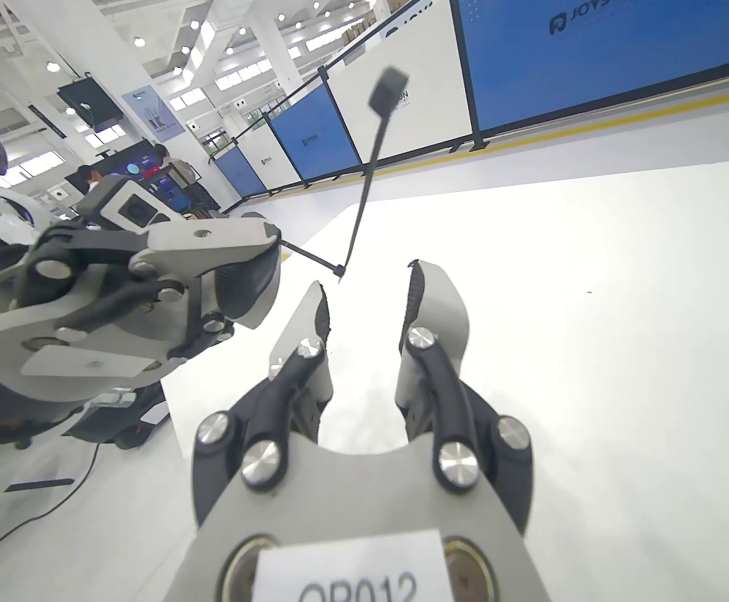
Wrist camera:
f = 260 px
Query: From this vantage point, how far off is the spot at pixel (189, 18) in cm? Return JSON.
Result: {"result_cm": 381.3}
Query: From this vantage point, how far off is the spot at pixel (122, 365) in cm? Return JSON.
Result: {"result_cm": 12.9}
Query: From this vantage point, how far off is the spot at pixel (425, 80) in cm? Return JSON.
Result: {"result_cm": 181.5}
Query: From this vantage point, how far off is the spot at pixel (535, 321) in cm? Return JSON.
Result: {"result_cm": 24.6}
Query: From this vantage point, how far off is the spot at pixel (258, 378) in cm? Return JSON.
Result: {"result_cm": 34.9}
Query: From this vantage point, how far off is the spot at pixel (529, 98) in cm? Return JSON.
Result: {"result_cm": 158.4}
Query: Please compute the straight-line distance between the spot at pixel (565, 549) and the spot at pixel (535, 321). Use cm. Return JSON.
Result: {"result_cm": 16.0}
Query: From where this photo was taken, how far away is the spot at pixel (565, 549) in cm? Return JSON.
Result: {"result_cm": 14.3}
